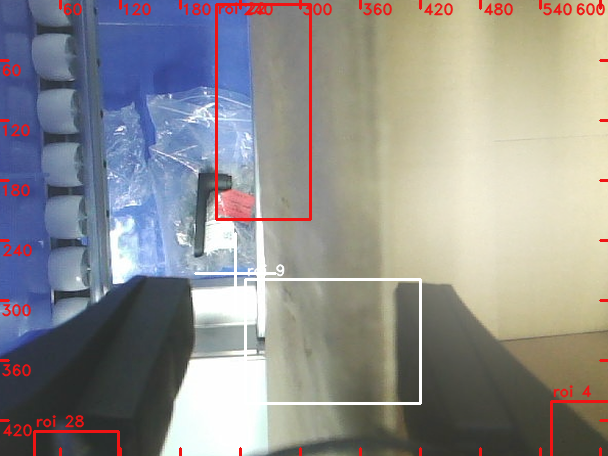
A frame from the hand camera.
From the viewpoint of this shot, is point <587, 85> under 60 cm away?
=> yes
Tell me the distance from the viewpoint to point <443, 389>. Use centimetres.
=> 8.1 cm
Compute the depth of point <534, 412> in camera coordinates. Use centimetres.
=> 7.7 cm
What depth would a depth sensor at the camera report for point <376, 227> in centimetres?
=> 7.7 cm
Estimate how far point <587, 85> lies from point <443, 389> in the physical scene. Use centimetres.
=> 32.8 cm
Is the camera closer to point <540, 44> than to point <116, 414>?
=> no
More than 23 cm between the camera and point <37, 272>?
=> yes
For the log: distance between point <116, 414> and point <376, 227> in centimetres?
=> 4.8 cm
